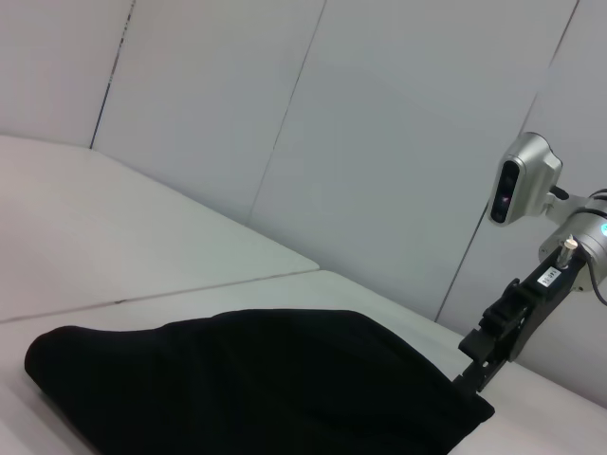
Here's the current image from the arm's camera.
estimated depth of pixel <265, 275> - 0.798 metres
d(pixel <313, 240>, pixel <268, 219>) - 0.094 metres
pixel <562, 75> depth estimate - 0.832 metres
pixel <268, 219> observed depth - 1.027 metres
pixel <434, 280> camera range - 0.905 metres
